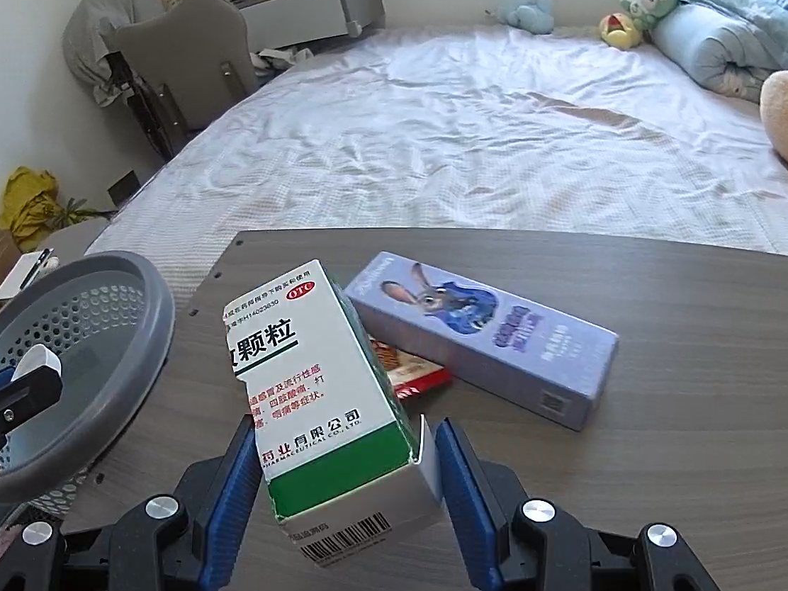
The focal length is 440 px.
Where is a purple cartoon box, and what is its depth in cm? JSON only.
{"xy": [484, 349], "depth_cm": 20.2}
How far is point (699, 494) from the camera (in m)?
0.15
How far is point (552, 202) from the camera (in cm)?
46.8
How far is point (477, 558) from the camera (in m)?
0.07
